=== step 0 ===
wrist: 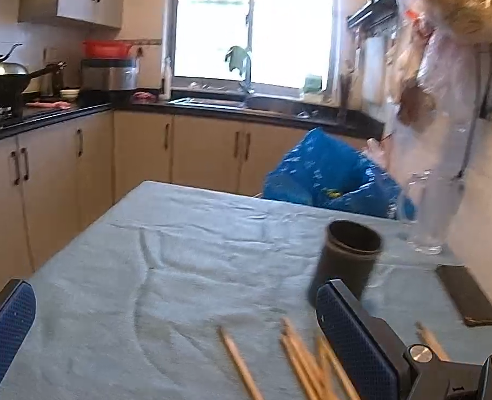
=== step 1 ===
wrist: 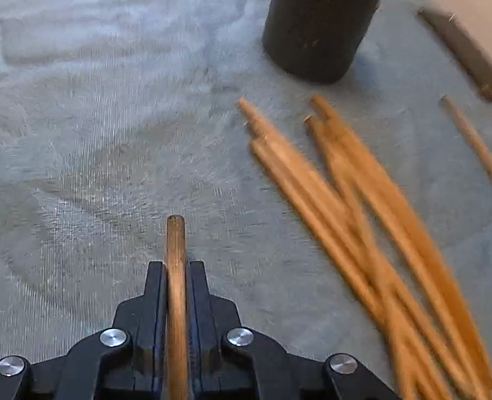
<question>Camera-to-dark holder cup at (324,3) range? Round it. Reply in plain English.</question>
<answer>The distance between the lens and the dark holder cup at (324,3) is 18 cm.</answer>
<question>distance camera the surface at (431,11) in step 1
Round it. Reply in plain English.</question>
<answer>In camera coordinates, the surface at (431,11) in step 1 has a depth of 36 cm.</answer>
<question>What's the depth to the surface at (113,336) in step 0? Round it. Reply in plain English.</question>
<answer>The camera depth at the surface at (113,336) in step 0 is 31 cm.</answer>
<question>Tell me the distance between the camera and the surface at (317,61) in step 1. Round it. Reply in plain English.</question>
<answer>The surface at (317,61) in step 1 lies at roughly 22 cm from the camera.</answer>
